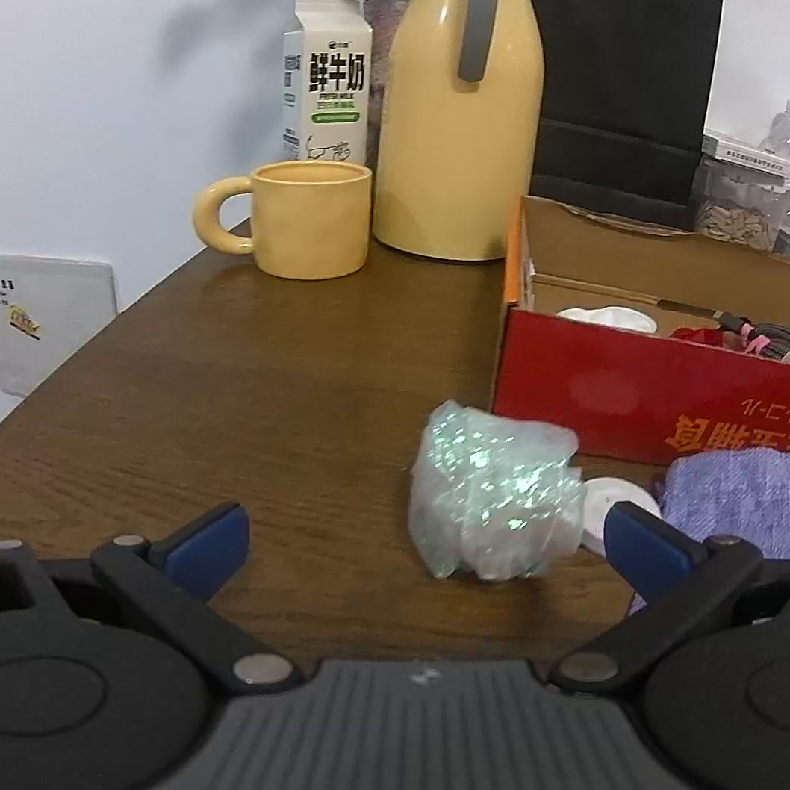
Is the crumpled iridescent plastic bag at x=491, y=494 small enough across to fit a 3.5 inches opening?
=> Yep.
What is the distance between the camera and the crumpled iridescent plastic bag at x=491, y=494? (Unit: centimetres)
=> 16.8 centimetres.
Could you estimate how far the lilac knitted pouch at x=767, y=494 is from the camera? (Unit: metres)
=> 0.193 metres.
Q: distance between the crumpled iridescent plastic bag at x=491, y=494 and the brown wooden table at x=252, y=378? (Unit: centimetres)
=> 17.7 centimetres.
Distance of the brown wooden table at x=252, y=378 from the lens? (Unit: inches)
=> 11.7 inches.
